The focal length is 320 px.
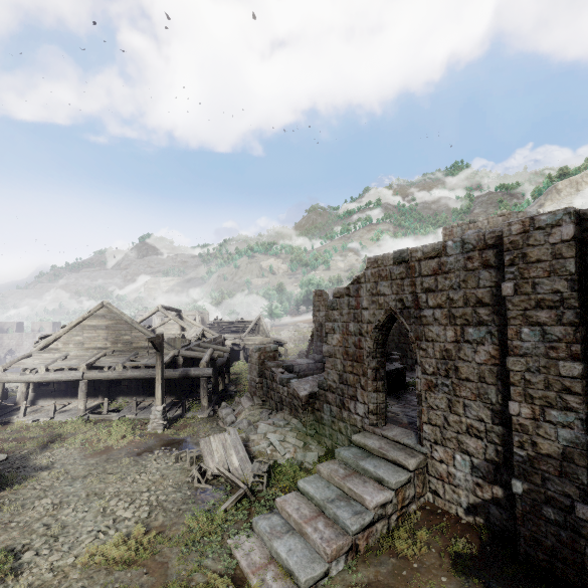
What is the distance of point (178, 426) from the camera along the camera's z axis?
16661 mm

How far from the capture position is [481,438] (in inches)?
311

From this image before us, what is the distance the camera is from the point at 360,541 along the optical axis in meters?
7.66

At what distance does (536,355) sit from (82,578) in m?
11.0

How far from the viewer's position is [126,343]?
20.8 meters

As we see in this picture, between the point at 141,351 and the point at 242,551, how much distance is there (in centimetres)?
1566

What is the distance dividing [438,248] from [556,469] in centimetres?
561

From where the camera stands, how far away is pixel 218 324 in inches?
1885

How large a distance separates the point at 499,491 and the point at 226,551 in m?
6.73

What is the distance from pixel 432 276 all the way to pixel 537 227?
2.87 m

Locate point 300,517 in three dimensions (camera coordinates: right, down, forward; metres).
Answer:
(0.16, 5.78, 8.27)

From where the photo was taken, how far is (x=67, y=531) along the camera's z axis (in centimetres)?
877

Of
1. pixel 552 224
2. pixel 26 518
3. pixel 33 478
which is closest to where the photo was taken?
pixel 552 224

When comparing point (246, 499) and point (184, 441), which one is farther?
point (184, 441)

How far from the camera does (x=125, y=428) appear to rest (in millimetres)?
15394

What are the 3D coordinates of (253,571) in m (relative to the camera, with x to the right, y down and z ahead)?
(-0.91, 6.29, 7.26)

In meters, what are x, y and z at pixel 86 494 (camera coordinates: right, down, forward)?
(-6.73, 6.53, 10.57)

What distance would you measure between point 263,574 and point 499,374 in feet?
23.3

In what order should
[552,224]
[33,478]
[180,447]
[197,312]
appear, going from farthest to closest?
[197,312] → [180,447] → [33,478] → [552,224]

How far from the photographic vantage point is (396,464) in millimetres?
9160

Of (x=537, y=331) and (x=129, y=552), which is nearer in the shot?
(x=537, y=331)

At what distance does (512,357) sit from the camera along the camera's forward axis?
703 centimetres

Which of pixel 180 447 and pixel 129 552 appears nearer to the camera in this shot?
pixel 129 552
